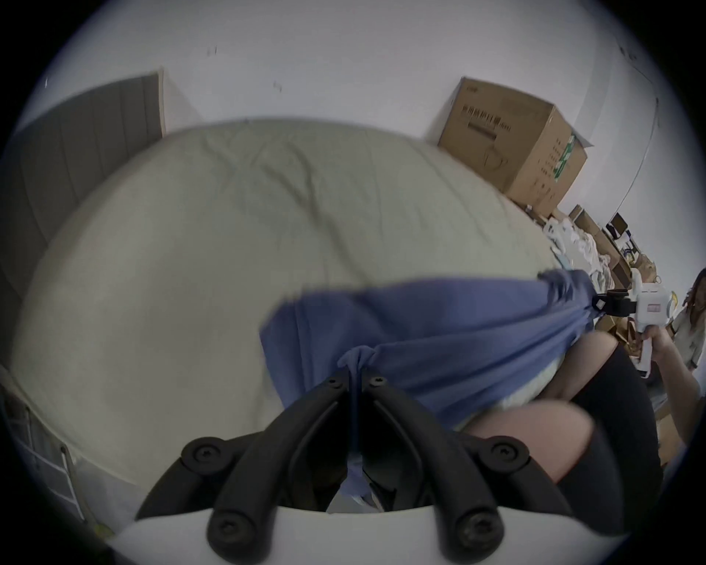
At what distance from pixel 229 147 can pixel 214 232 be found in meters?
0.385

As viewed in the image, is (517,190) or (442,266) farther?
(517,190)

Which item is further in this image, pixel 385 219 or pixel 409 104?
pixel 409 104

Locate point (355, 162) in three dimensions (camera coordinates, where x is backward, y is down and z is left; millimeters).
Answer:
(-446, -288, -5)

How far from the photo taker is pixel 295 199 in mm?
294

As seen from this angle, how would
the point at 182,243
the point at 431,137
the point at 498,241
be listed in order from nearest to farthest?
1. the point at 182,243
2. the point at 498,241
3. the point at 431,137

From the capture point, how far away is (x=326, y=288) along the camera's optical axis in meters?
0.205

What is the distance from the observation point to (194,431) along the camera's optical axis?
98 mm

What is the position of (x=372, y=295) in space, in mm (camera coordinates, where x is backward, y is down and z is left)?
(-199, 12, -18)

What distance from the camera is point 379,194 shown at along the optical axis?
0.359 metres

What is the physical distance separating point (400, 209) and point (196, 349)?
0.344 metres

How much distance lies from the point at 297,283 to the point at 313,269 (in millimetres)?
25

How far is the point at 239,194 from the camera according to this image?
0.924ft

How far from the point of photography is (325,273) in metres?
0.217

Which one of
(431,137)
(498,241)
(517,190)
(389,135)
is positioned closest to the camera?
(498,241)

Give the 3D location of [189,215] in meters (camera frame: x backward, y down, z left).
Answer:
(-0.234, -0.099, 0.238)

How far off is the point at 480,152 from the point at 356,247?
975 mm

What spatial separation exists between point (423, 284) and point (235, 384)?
20.0 cm

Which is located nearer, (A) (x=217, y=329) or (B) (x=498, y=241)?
(A) (x=217, y=329)

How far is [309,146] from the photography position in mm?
473

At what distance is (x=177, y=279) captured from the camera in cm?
17.0

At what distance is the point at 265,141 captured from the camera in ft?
1.545

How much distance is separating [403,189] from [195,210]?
385 mm
